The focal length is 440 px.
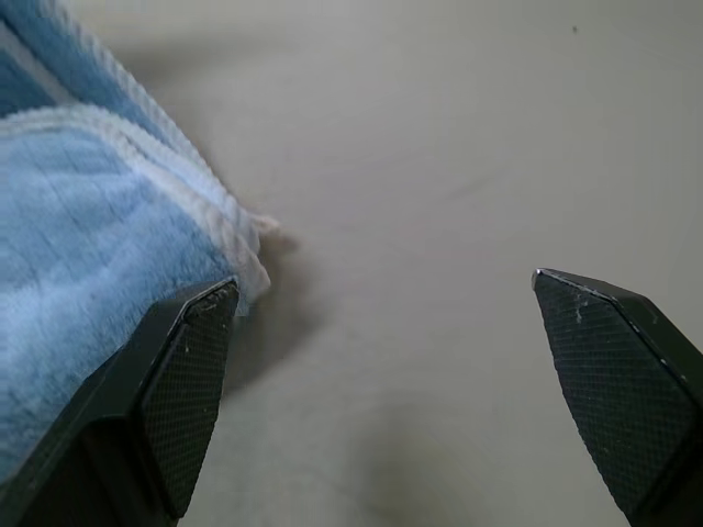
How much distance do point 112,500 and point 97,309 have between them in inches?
2.52

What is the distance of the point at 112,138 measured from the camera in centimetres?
15.0

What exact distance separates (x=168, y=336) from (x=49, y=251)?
8.2cm

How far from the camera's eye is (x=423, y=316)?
16.0cm

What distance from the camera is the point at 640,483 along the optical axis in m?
0.067

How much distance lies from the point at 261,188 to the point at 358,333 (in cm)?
9.1

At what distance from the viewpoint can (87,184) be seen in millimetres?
136

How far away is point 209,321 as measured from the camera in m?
0.082

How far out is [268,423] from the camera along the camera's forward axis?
137mm

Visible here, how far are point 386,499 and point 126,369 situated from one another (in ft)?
0.294

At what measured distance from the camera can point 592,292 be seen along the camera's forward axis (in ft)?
0.263

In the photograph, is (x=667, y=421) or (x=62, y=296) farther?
(x=62, y=296)

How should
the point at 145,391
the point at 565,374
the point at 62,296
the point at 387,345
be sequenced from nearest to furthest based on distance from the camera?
1. the point at 145,391
2. the point at 565,374
3. the point at 62,296
4. the point at 387,345

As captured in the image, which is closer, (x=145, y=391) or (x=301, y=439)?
(x=145, y=391)

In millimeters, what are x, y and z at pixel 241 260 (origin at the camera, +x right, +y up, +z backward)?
(-33, 1, -131)

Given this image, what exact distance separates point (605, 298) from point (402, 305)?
0.299ft

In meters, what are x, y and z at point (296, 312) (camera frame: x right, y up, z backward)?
(-0.020, -0.019, -0.163)

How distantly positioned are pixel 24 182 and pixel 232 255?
0.073 m

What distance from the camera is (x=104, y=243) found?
125 mm

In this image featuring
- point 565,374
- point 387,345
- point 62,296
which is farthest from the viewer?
point 387,345

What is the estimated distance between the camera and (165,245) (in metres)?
0.122

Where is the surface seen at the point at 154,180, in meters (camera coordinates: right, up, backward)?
(-0.062, 0.026, -0.137)

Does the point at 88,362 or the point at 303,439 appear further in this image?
the point at 303,439
